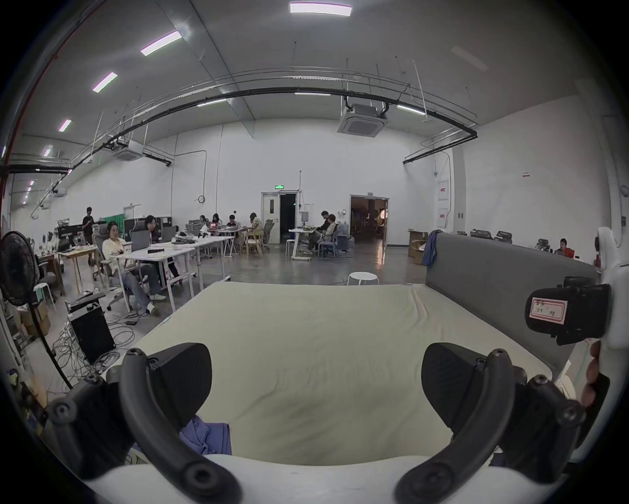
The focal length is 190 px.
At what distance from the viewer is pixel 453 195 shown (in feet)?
19.76

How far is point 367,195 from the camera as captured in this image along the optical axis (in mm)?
7138

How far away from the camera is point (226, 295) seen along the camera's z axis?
1.29 m

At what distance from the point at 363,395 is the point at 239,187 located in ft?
25.33

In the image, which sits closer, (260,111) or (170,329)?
(170,329)

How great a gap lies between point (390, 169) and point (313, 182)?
3.33m

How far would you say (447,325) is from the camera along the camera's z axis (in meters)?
0.87

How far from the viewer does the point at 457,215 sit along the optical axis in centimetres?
611.6

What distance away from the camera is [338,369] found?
2.100ft

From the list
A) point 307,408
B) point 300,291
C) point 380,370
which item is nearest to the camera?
point 307,408

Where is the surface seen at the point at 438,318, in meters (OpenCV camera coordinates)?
(0.771, 0.414, 0.958)

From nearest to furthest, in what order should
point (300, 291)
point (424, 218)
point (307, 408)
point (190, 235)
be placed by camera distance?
point (307, 408), point (300, 291), point (190, 235), point (424, 218)

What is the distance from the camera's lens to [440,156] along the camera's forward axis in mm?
6442

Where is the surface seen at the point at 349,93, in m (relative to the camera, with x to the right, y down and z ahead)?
(0.688, -3.171, 2.805)

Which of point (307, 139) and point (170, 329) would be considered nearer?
point (170, 329)

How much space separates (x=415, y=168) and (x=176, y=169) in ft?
35.30

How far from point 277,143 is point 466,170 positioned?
807.6 centimetres

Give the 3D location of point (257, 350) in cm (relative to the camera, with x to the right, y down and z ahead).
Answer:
(-25.7, 43.3, 73.1)

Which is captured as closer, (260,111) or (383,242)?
(260,111)

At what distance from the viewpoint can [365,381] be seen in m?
0.56

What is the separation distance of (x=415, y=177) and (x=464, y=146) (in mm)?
2921

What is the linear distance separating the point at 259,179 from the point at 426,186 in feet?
23.61

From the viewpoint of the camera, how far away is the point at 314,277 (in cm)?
348.9
